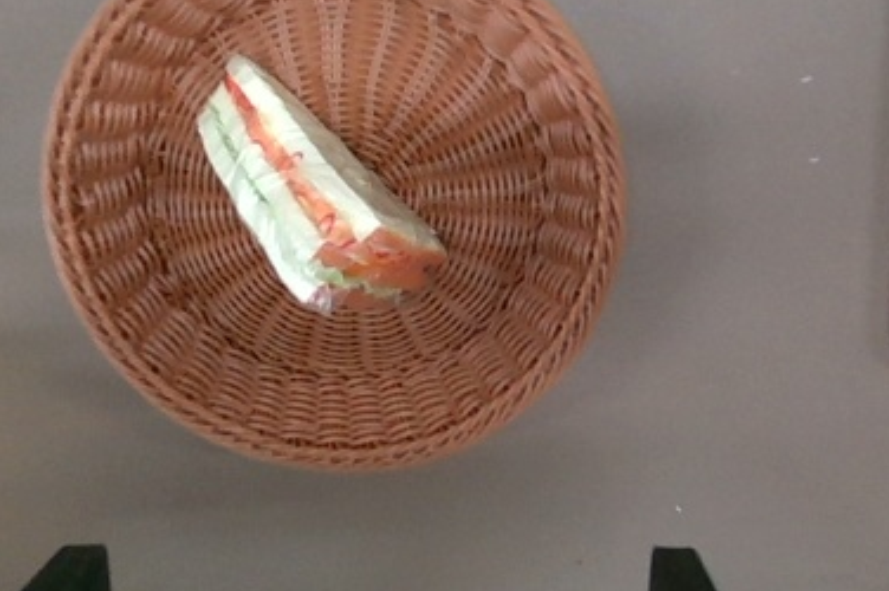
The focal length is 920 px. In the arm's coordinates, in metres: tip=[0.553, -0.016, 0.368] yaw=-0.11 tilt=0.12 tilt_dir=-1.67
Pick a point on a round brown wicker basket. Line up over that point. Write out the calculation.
Round brown wicker basket: pixel (388, 20)
Where the gripper would land: (428, 178)
Error right in the picture ≈ -0.018 m
Error up in the picture ≈ 0.083 m
Picture right, in the arm's axes = (cos(yaw), sin(yaw)) = (cos(-0.11), sin(-0.11)) = (0.994, -0.110)
Picture up, in the arm's axes = (-sin(yaw), cos(yaw)) = (0.110, 0.994)
Move = error right * picture right + error up * picture up = -0.018 * (0.994, -0.110) + 0.083 * (0.110, 0.994) = (-0.009, 0.084) m
Target = tip + move = (0.553, -0.016) + (-0.009, 0.084) = (0.544, 0.068) m
Length of the move = sqrt((-0.009)^2 + 0.084^2) = 0.084 m
Lined up before the move (within 0.02 m)? 0.084 >= 0.02, so no
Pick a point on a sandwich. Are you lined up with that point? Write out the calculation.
Sandwich: pixel (341, 242)
Where the gripper would land: (428, 178)
Error right in the picture ≈ -0.035 m
Error up in the picture ≈ -0.008 m
Picture right, in the arm's axes = (cos(yaw), sin(yaw)) = (cos(-0.11), sin(-0.11)) = (0.994, -0.110)
Picture up, in the arm's axes = (-sin(yaw), cos(yaw)) = (0.110, 0.994)
Move = error right * picture right + error up * picture up = -0.035 * (0.994, -0.110) + (-0.008) * (0.110, 0.994) = (-0.036, -0.004) m
Target = tip + move = (0.553, -0.016) + (-0.036, -0.004) = (0.517, -0.020) m
Length of the move = sqrt((-0.036)^2 + (-0.004)^2) = 0.036 m
Lined up (within 0.02 m)? 0.036 >= 0.02, so no
